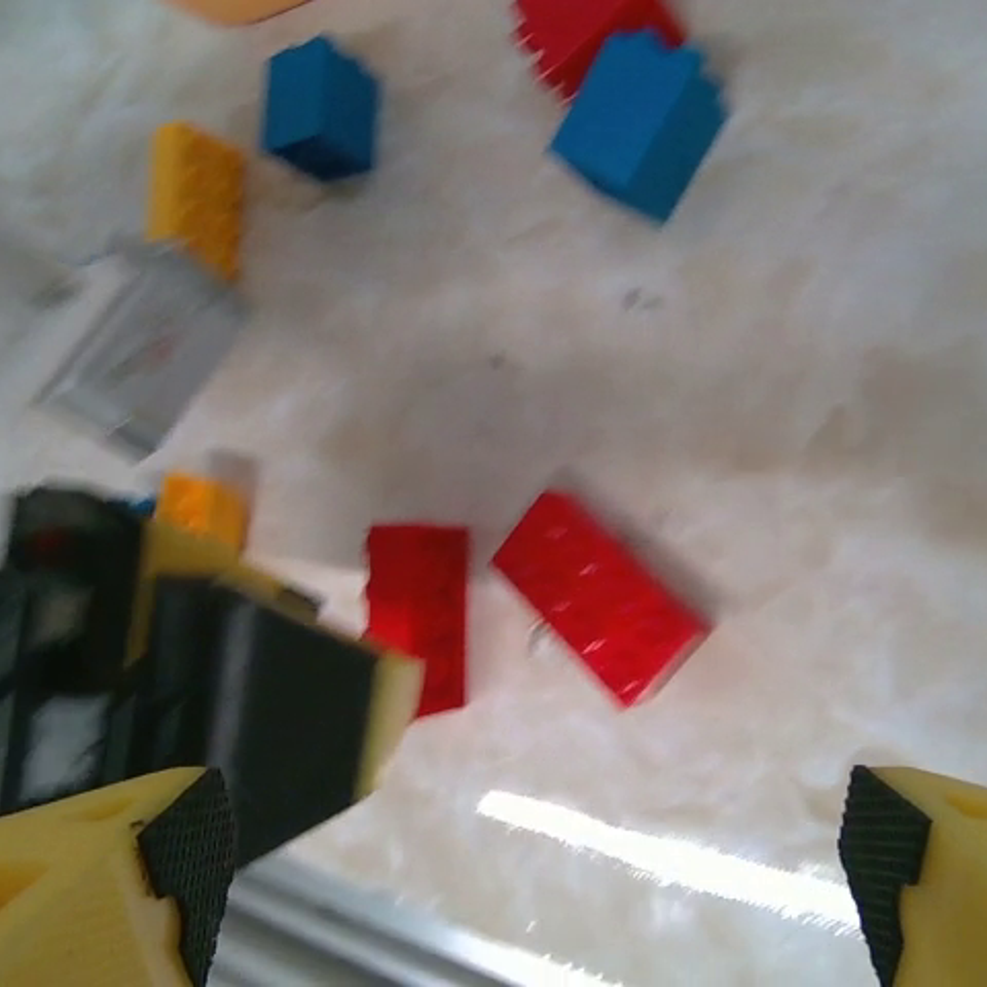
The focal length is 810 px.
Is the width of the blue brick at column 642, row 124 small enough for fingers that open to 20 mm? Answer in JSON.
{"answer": false}
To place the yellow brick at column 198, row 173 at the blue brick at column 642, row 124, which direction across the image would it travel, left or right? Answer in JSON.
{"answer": "right"}
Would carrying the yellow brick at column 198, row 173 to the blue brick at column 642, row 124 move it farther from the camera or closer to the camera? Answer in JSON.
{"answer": "closer"}
